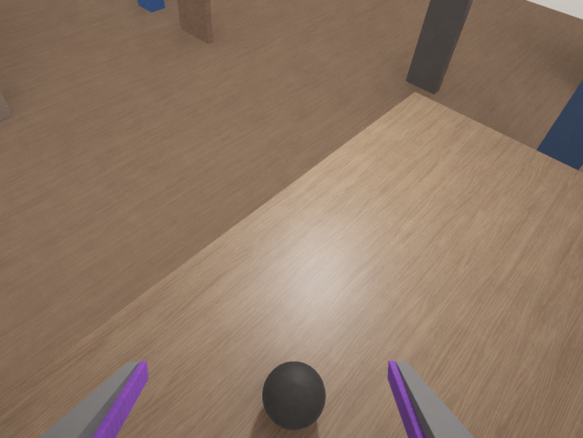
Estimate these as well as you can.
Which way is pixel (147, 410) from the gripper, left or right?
Left.

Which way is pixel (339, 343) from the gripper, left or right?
Right.

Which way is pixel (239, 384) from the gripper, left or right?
Left.

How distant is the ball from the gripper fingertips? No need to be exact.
315 mm.

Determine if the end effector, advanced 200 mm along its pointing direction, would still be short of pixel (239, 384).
Yep.

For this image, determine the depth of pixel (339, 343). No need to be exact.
539 mm.

